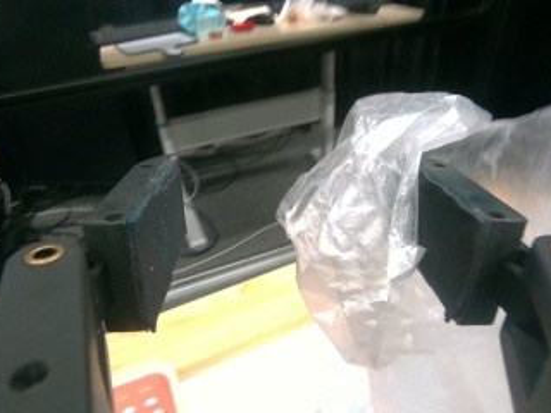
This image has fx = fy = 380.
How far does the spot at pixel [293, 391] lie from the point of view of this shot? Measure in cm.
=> 31.4 cm
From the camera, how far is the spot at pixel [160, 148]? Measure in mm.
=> 1543 mm
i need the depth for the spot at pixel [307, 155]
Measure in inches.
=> 78.1 in
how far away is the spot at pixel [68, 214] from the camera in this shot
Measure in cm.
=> 166.8 cm
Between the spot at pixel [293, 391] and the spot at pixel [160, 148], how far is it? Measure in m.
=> 1.380 m
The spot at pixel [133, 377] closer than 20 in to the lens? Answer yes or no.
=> Yes
